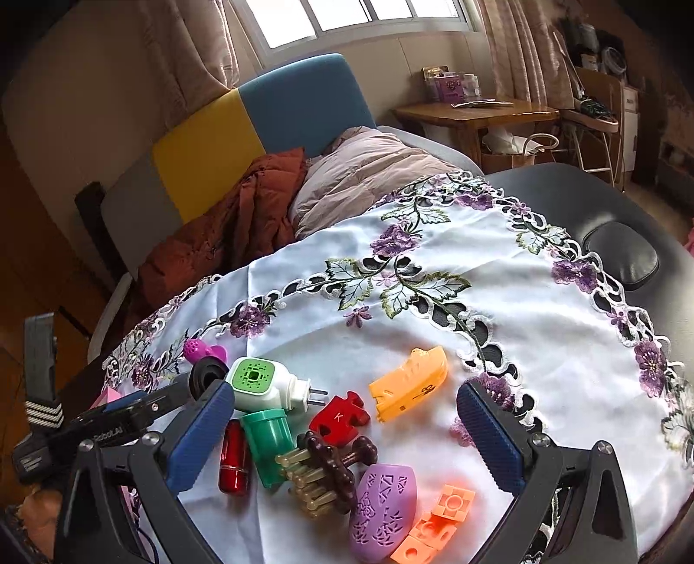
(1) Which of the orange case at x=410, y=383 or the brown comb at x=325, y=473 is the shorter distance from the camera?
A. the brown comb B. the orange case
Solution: A
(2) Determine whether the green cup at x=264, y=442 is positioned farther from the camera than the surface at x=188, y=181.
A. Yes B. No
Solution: B
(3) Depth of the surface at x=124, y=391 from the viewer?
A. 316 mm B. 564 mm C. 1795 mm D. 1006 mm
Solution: A
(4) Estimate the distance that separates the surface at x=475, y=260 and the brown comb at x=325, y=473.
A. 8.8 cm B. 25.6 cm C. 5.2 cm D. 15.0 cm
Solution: B
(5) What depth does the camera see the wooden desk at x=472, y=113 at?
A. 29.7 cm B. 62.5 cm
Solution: B
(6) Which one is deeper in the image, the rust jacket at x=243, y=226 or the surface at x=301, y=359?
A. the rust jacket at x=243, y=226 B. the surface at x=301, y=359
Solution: A
